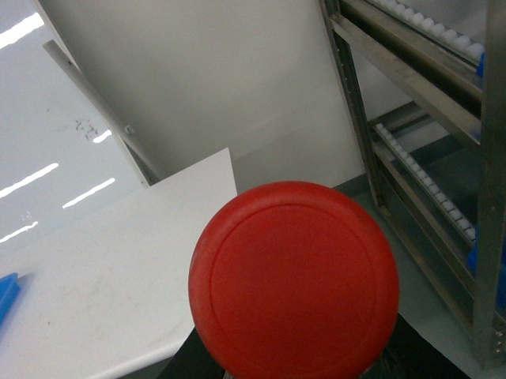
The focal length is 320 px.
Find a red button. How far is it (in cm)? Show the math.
Location: (295, 276)
Edge pixels: (188, 280), (398, 280)
Size in the image = 398 - 188 = 210 px
Real size ≈ 4.3 cm
Depth = focal length × real size / size in the image = 320 × 4.3 / 210 = 6.6 cm
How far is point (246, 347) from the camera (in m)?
0.062
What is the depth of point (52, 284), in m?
0.715
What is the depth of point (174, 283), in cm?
55.6
